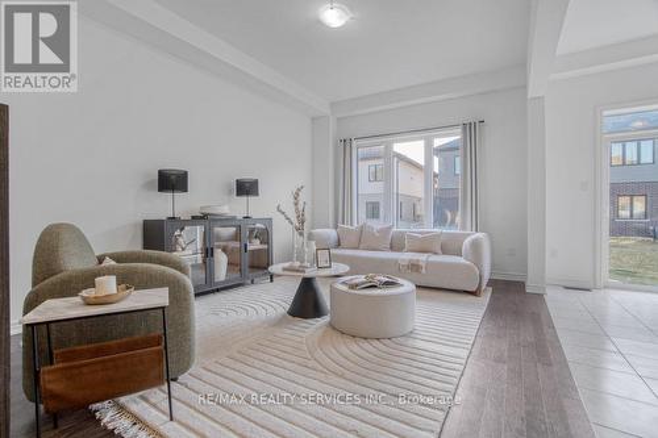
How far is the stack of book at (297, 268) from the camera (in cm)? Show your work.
Edge pixels: (283, 266), (316, 270)
Physical size ~ 31.4 cm
Size in pixels = sqrt((316 - 283)**2 + (270 - 266)**2) = 33 px
Focal length ~ 320 px
Depth = focal length * physical size / size in pixels = 320 * 31.4 / 33 = 304.5 cm
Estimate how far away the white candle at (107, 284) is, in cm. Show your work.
Edge pixels: (94, 285), (117, 285)
Physical size ~ 10.1 cm
Size in pixels = 117 - 94 = 23 px
Depth = focal length * physical size / size in pixels = 320 * 10.1 / 23 = 140.5 cm
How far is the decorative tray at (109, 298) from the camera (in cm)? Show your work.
Edge pixels: (78, 296), (134, 290)
Physical size ~ 24.7 cm
Size in pixels = sqrt((134 - 78)**2 + (296 - 290)**2) = 56 px
Depth = focal length * physical size / size in pixels = 320 * 24.7 / 56 = 141.1 cm
